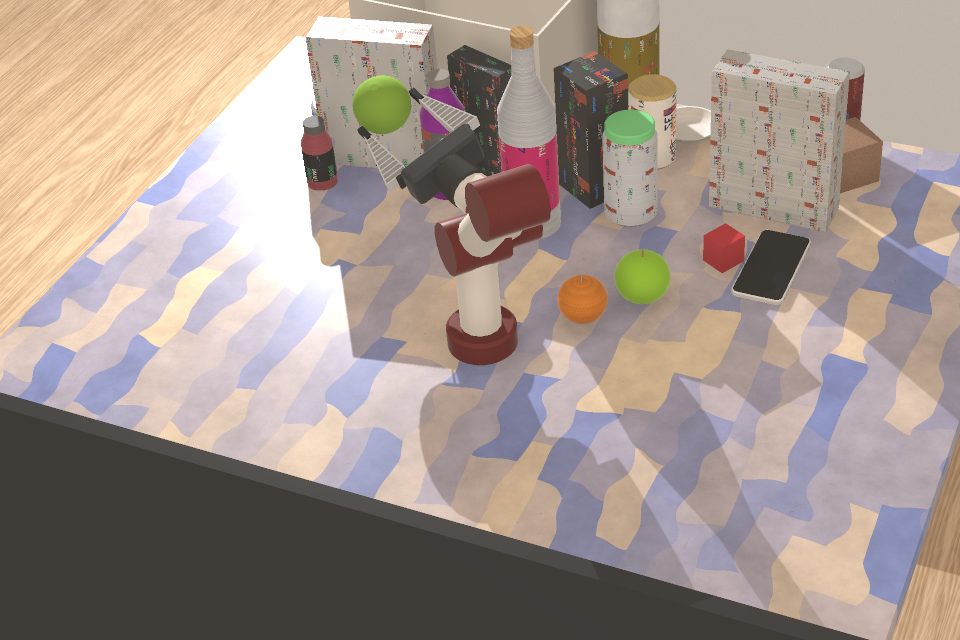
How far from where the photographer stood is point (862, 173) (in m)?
2.326

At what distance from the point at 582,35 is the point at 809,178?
409 mm

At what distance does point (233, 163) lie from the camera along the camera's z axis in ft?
8.179

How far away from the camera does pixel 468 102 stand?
2346mm

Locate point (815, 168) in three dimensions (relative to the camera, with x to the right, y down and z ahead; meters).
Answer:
(0.437, -0.197, 2.212)

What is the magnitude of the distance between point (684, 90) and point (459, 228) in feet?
3.517

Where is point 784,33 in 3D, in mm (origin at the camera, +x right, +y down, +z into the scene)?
(502, -473, 2801)

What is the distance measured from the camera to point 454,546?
163.3 centimetres

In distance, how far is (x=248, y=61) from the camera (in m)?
4.244

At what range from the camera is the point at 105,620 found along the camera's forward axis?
6.585 ft

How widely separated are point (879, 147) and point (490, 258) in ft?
2.052

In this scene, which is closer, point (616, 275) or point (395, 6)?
point (616, 275)

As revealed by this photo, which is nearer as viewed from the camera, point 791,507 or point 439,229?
point 791,507

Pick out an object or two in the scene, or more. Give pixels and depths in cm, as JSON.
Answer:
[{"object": "bowl", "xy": [692, 124], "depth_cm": 248.1}, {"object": "box", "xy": [584, 121], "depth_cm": 225.9}]

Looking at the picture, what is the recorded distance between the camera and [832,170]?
2214 millimetres

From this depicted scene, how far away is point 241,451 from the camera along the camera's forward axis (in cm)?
202.3

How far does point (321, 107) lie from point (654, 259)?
0.565m
